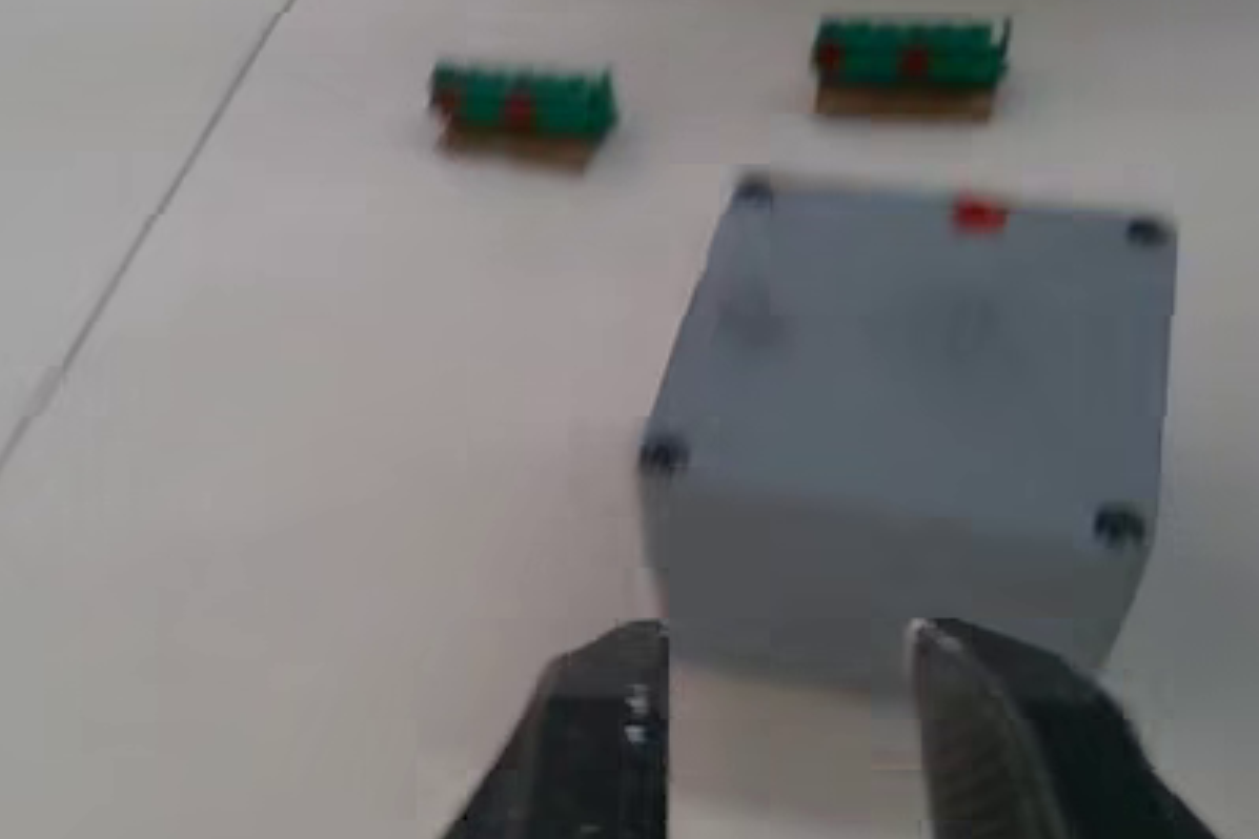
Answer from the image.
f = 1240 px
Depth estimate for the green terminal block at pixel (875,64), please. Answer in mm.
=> Estimated at 295 mm.
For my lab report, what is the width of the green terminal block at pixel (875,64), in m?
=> Something like 0.020 m.
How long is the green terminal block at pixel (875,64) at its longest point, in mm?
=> Around 45 mm, longest side.
